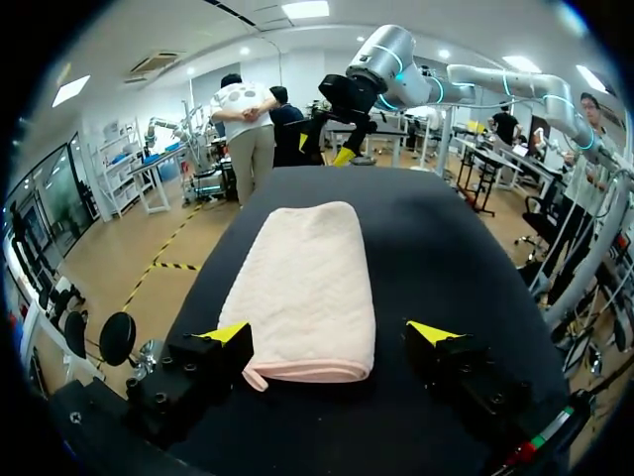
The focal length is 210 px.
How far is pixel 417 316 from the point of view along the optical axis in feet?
0.915

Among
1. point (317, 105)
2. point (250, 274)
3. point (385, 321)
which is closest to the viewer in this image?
point (385, 321)

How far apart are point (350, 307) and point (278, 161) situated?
5.575 ft

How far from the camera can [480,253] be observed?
37.9cm

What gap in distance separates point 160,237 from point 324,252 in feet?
7.237

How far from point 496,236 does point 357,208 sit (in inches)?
81.46

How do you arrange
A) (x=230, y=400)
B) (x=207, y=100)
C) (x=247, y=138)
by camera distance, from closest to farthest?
(x=230, y=400)
(x=247, y=138)
(x=207, y=100)

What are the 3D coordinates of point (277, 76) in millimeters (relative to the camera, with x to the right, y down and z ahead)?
(-916, -3254, 3002)

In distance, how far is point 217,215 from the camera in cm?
197.4

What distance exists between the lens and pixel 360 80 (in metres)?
0.286

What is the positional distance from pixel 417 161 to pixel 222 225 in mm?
3221

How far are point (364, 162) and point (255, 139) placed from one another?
1.265 m

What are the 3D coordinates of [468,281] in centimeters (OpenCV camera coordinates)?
(26.6, 6.6, 32.3)

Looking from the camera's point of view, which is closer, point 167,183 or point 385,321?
point 385,321

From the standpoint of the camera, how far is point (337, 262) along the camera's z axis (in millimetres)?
344

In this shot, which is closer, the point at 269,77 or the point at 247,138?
the point at 247,138

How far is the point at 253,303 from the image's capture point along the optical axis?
0.951 ft

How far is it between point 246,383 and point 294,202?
0.442 metres

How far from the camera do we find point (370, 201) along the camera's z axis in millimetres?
545

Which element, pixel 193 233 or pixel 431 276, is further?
pixel 193 233

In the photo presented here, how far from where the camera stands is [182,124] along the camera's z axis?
73.95 inches

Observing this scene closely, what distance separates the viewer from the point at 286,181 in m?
0.666

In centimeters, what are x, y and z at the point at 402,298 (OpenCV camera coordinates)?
(12.1, 8.4, 30.7)
